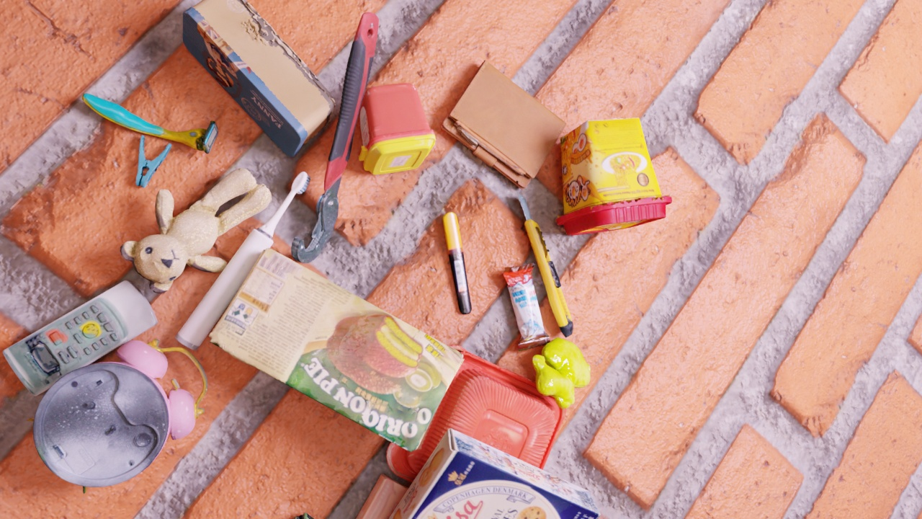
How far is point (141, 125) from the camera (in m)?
0.681
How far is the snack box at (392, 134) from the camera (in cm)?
74.0
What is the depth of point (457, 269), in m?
0.784
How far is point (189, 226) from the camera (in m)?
0.653
